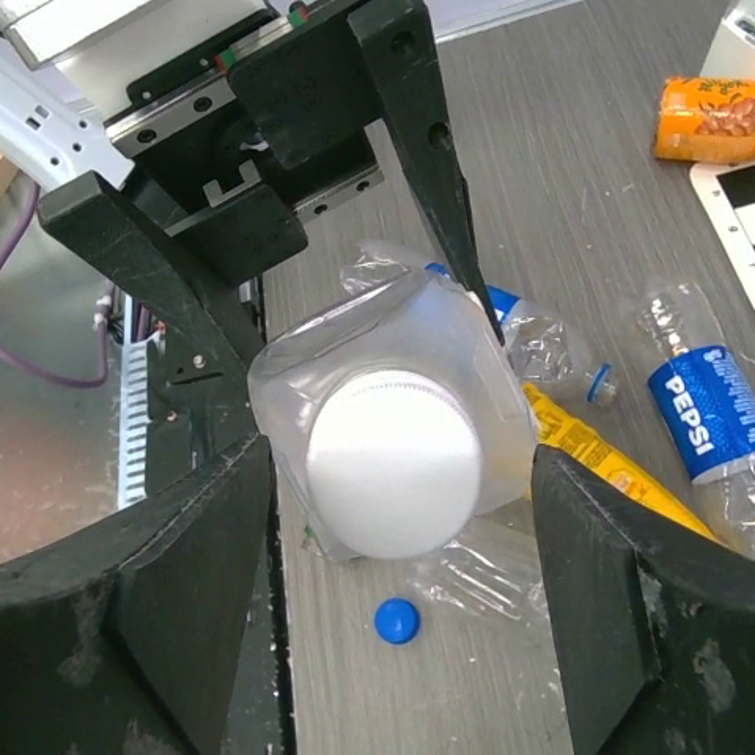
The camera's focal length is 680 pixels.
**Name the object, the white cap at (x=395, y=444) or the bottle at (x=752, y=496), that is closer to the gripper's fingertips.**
white cap

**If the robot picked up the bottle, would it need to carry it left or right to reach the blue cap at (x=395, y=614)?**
left

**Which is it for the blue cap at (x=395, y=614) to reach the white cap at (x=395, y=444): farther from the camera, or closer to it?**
closer

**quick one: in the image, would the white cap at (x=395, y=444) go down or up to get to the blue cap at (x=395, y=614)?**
down

